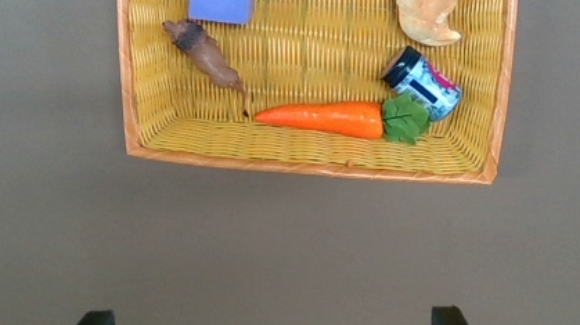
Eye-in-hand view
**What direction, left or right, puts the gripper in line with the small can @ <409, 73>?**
Right.

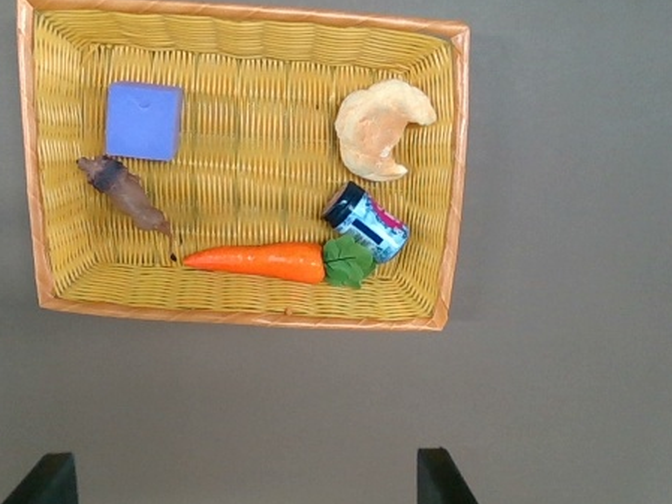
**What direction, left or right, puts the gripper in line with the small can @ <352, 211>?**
Right.

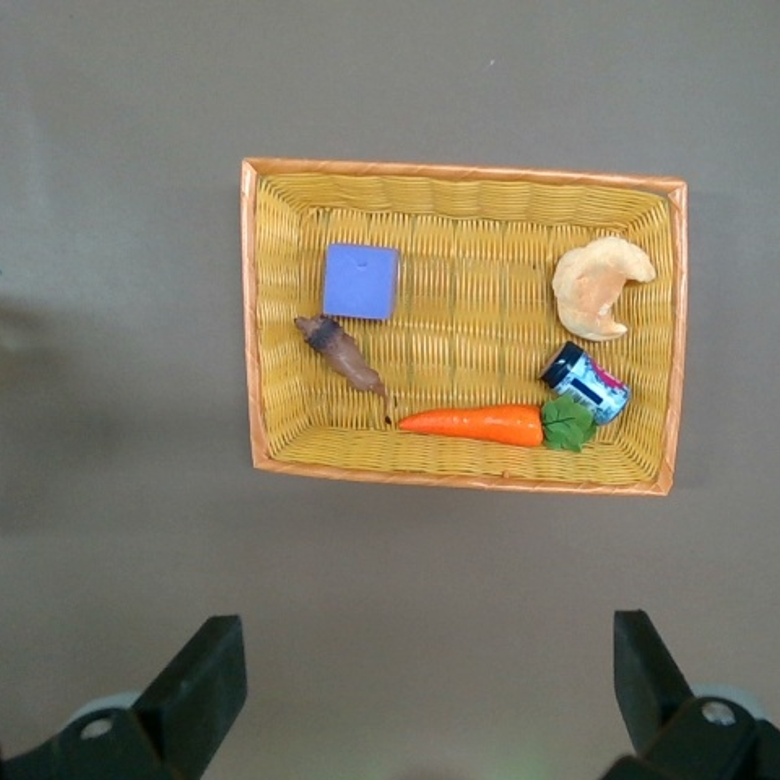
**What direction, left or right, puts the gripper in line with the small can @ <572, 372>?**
Right.

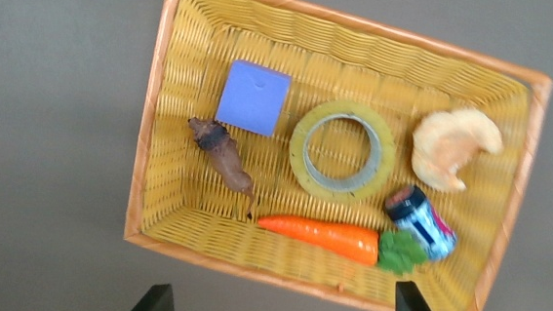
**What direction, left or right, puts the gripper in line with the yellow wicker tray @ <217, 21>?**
Left.

